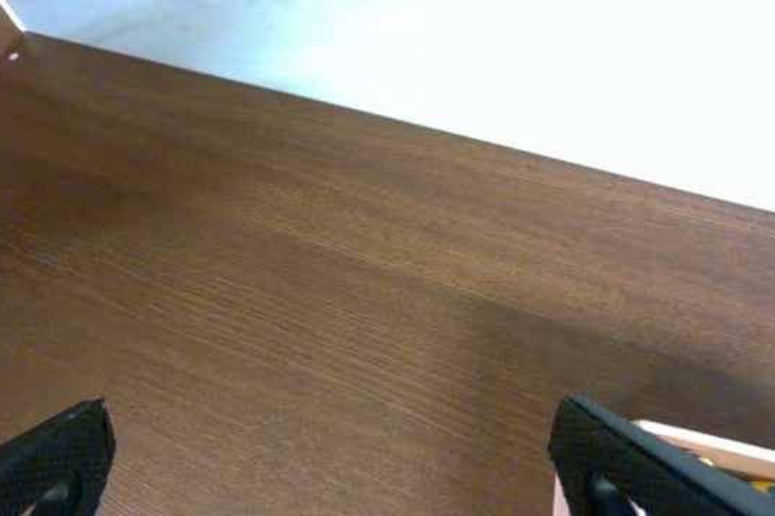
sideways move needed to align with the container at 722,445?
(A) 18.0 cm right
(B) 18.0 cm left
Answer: (A) 18.0 cm right
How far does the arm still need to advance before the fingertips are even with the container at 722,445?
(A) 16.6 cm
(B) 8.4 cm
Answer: (B) 8.4 cm
